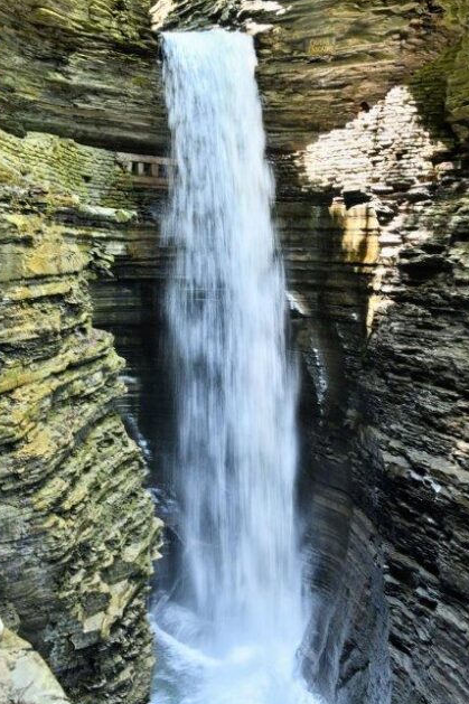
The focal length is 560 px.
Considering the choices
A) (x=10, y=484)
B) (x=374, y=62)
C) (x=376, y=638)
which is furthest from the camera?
(x=374, y=62)

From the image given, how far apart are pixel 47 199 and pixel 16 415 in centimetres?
328

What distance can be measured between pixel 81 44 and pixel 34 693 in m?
13.6

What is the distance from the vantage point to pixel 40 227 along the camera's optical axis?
25.0 feet

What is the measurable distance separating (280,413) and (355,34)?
31.0 ft

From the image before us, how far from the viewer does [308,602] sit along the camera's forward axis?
13703 mm

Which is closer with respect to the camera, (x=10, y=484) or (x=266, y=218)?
(x=10, y=484)

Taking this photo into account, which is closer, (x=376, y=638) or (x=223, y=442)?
(x=376, y=638)

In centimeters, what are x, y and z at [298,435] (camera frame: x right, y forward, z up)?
(166, 1441, -216)

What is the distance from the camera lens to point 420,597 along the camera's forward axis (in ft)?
31.4

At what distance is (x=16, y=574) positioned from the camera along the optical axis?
21.3 ft

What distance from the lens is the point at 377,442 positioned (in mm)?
11336

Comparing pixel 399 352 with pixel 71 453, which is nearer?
pixel 71 453

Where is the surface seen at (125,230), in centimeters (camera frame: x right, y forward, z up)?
(-267, 1366, 302)

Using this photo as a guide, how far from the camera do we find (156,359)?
578 inches

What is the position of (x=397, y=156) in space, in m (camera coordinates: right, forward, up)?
(3.61, 11.98, 4.33)

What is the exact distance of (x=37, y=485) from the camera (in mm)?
6684

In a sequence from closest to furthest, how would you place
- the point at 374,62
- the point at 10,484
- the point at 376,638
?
the point at 10,484 < the point at 376,638 < the point at 374,62

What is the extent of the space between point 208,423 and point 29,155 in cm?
765

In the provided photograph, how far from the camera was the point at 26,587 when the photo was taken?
6.56 metres

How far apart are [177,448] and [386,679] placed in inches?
286

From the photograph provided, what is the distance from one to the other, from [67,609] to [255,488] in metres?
8.04

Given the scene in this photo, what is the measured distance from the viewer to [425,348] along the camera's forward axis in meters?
10.6
